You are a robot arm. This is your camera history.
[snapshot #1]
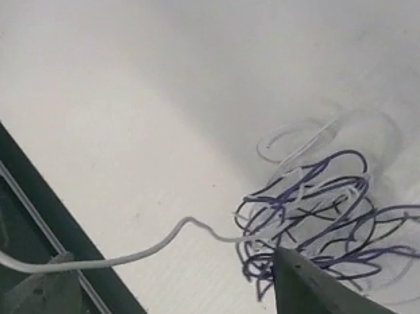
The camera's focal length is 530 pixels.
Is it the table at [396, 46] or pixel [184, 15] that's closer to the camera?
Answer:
table at [396, 46]
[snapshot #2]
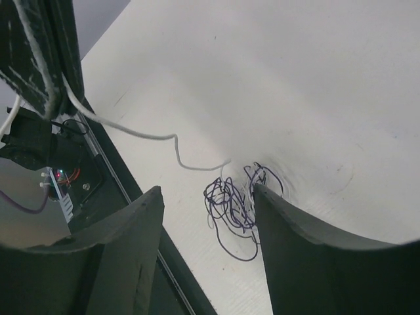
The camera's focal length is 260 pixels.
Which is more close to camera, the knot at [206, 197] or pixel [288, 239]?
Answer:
pixel [288, 239]
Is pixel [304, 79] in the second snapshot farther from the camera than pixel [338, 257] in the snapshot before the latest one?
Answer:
Yes.
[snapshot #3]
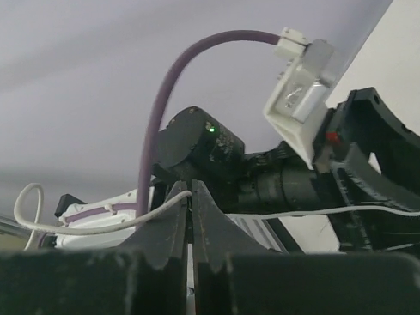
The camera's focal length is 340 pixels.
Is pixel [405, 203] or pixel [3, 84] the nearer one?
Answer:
pixel [405, 203]
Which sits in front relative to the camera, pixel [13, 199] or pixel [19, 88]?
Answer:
pixel [19, 88]
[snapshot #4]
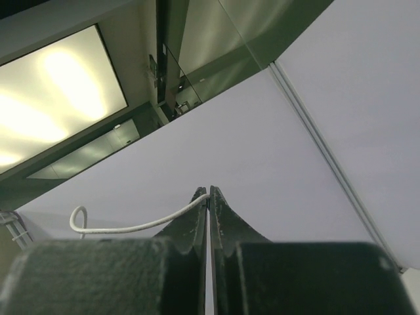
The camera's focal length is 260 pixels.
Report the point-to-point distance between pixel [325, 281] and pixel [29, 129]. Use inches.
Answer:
136.2
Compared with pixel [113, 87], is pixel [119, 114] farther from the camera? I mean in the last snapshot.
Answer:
Yes.
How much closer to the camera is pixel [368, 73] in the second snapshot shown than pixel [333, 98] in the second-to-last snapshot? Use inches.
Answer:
17.2
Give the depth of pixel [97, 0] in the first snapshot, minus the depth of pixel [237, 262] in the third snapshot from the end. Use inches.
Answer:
3.5
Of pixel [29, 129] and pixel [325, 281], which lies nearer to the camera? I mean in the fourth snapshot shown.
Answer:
pixel [325, 281]
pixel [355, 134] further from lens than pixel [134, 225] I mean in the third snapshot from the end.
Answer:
Yes.
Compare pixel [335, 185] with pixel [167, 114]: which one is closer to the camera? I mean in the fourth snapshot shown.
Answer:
pixel [335, 185]
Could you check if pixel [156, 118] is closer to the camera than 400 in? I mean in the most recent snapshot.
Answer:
Yes.
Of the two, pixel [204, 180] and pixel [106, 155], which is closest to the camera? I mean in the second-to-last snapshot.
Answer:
pixel [204, 180]
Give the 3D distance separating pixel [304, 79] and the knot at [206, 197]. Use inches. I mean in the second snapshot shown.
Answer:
8.4
